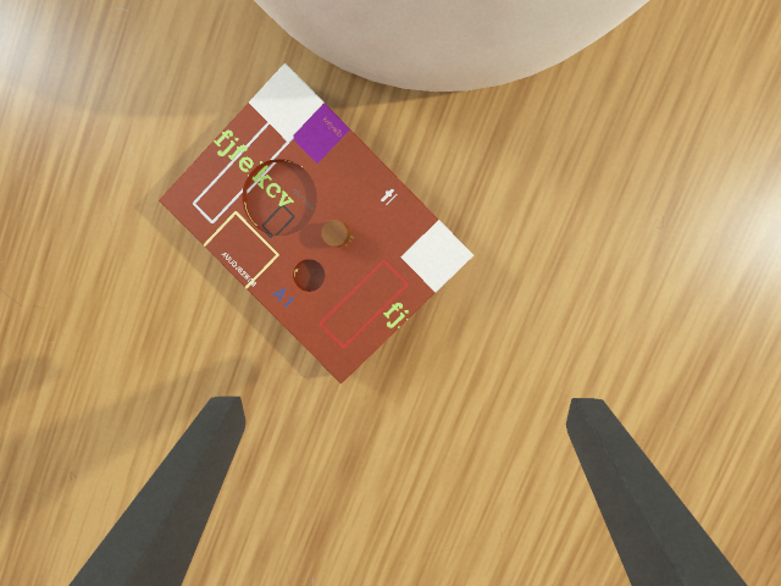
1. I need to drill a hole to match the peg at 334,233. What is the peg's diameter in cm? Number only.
1
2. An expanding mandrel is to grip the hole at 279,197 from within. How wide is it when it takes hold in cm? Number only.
3
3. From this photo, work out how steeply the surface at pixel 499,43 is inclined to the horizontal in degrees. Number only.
86
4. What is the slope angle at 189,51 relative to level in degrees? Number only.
0
